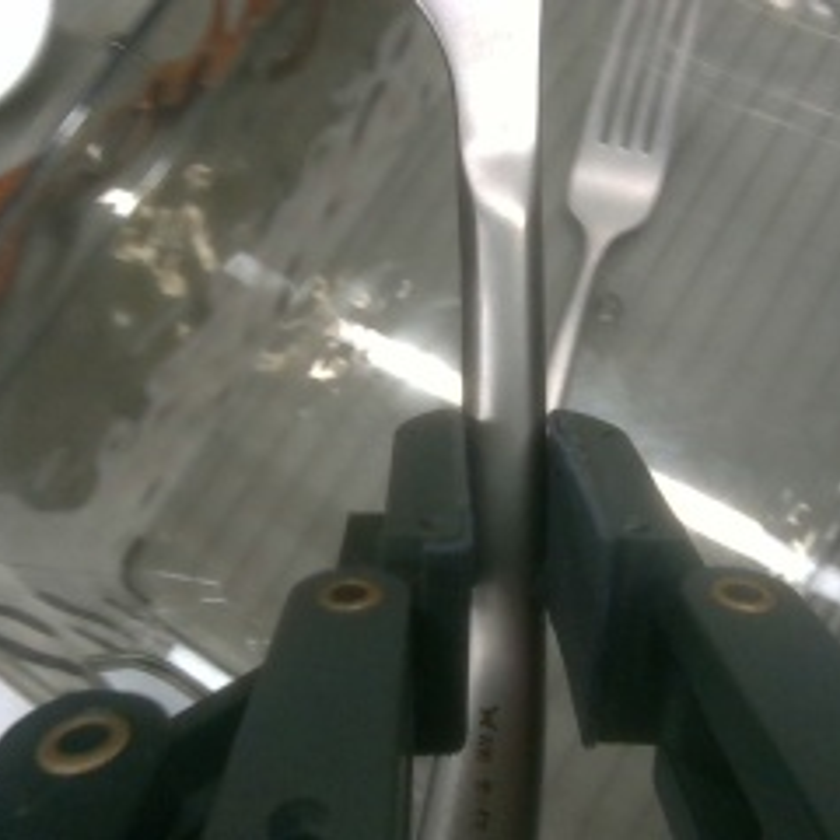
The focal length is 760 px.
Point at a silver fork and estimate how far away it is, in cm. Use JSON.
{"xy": [621, 166], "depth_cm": 21.3}
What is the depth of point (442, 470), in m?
0.082
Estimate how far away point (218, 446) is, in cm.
20.4
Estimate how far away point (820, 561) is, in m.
0.181
